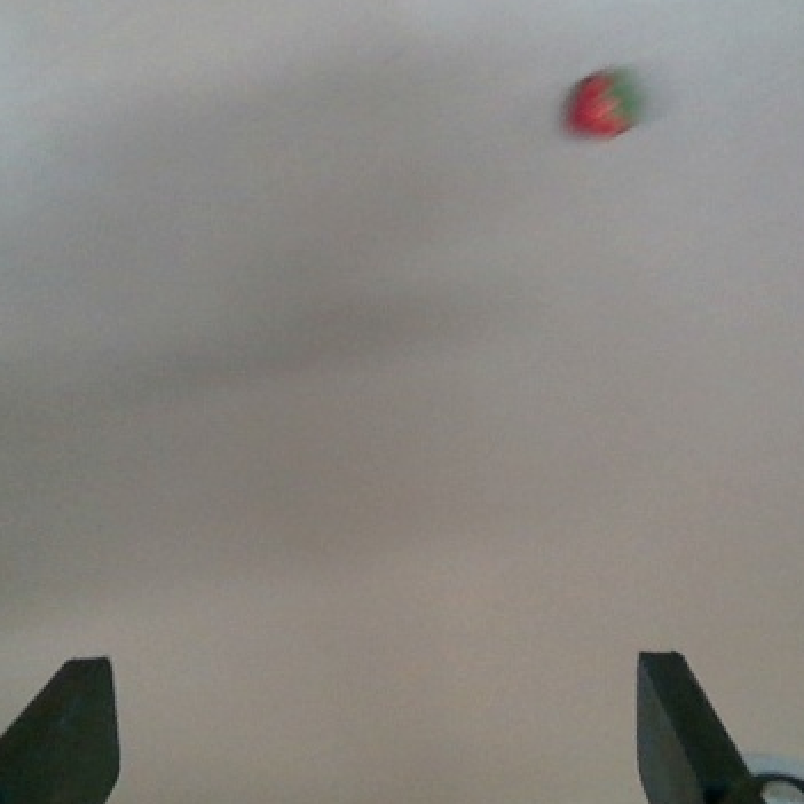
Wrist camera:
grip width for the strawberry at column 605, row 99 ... 4.0 centimetres
